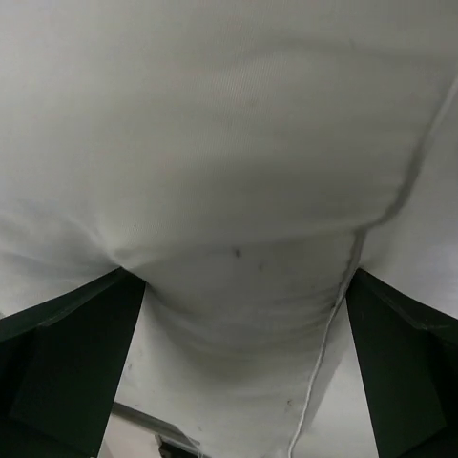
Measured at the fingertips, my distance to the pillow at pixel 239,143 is 55 millimetres.
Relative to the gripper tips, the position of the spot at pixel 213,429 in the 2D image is lower.
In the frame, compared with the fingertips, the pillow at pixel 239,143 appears higher.
